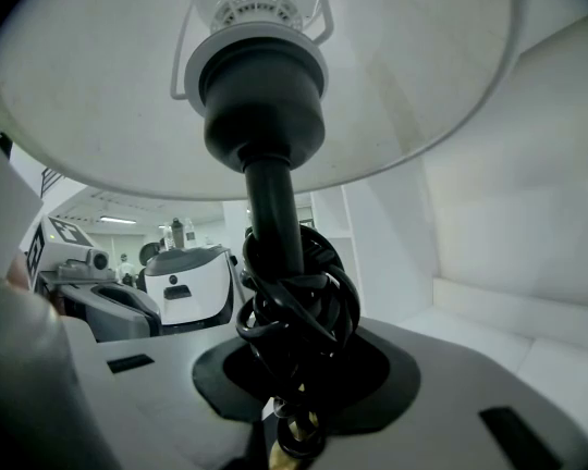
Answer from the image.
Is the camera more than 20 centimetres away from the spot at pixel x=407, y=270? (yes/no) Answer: Yes.
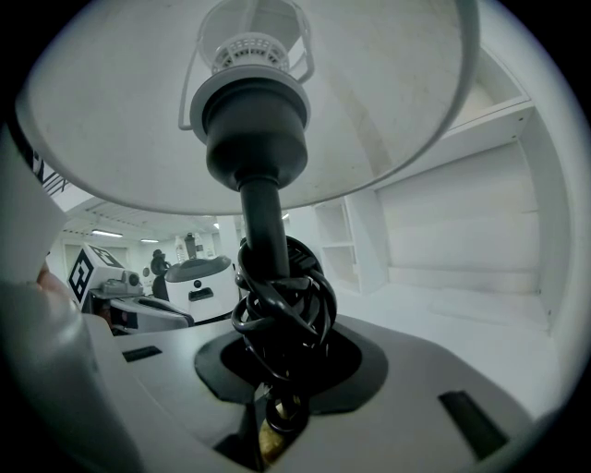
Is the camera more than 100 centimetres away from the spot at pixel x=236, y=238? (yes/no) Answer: Yes.
